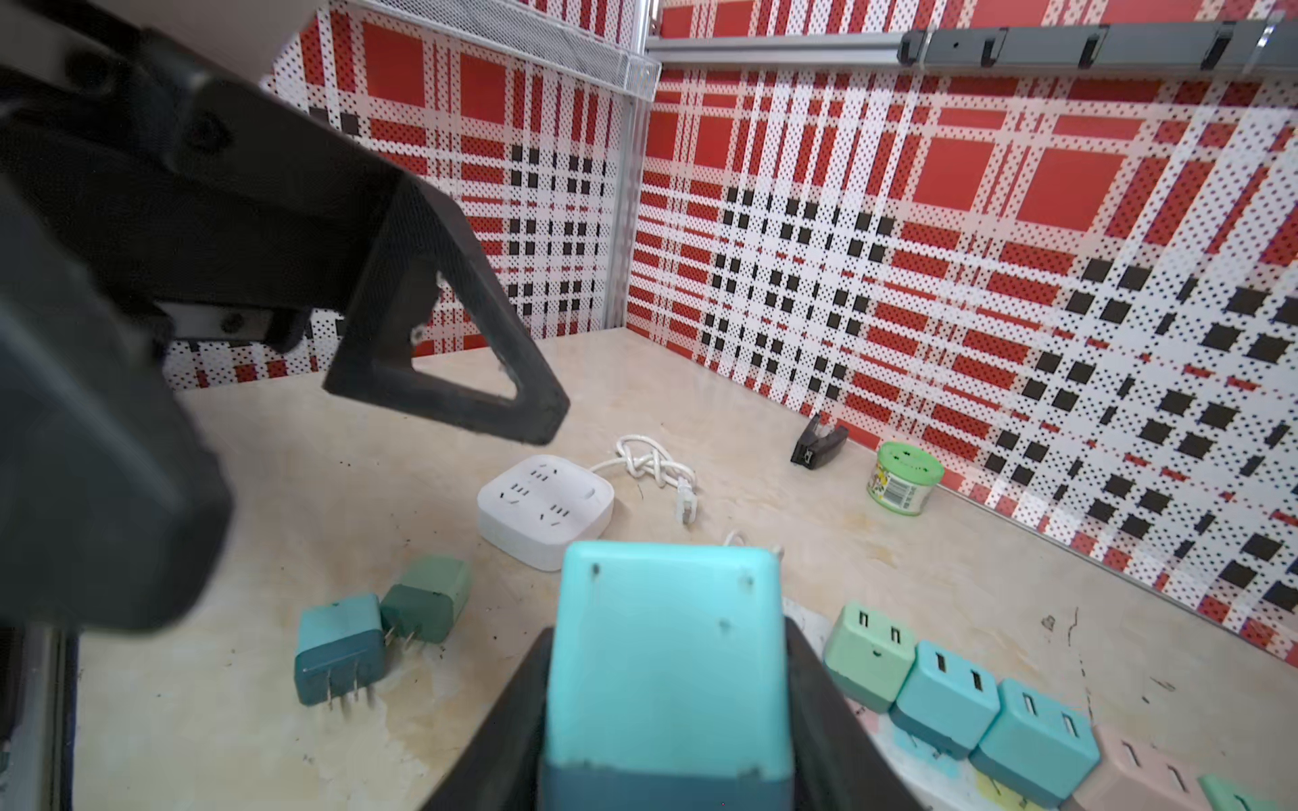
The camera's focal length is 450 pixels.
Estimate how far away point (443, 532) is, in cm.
37.5
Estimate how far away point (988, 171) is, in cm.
52.9
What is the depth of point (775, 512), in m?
0.477
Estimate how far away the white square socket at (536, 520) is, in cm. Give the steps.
Actual span ≈ 10.1 cm
Endpoints: (515, 558), (570, 461)
Apparent span = √((570 - 515)² + (558 - 461)²) = 112 px
Depth = focal length × actual span / apparent span = 450 × 10.1 / 112 = 40.6 cm
